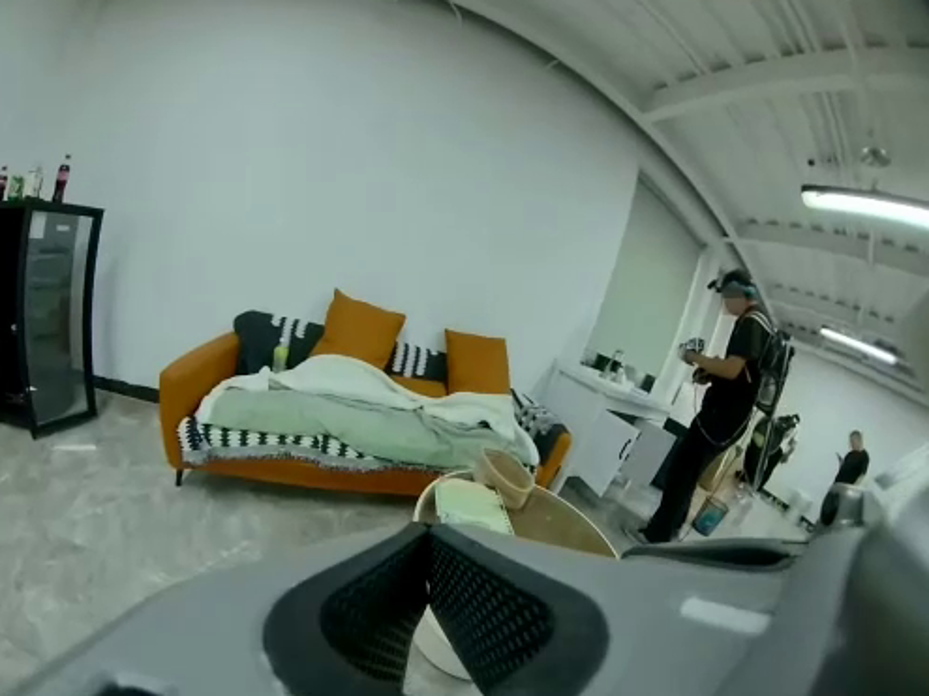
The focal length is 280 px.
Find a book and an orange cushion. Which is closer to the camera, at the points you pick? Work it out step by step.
Book: at (460, 503), depth ≈ 64.2 cm
Orange cushion: at (361, 331), depth ≈ 129.2 cm
Compare the depths: 64.2 < 129.2
Answer: book
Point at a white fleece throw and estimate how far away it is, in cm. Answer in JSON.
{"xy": [340, 378], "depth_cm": 120.9}
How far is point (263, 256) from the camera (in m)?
1.23
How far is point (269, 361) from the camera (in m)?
1.28
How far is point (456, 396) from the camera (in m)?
1.41
